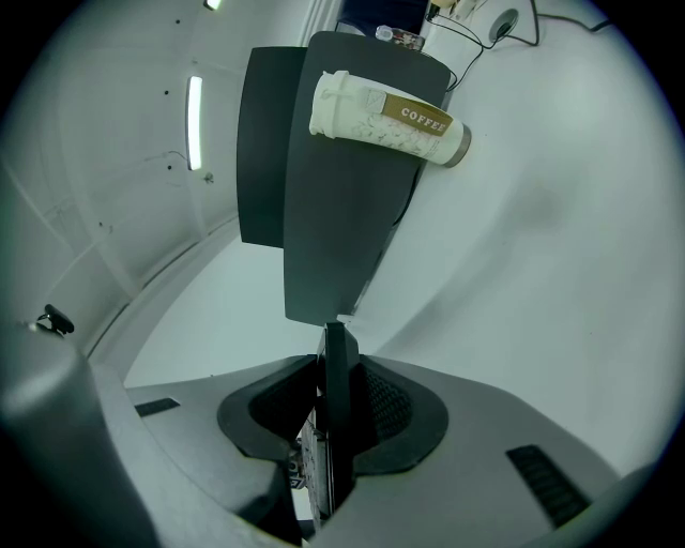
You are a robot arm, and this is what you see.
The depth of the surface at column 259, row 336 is 1266 mm.
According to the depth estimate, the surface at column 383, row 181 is 282 mm from the camera.
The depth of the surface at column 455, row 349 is 131 mm.
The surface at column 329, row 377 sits 82 mm from the camera.
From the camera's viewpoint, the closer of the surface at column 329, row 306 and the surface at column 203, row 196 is the surface at column 329, row 306.
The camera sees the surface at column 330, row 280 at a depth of 461 mm.
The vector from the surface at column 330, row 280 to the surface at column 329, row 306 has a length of 121 mm.
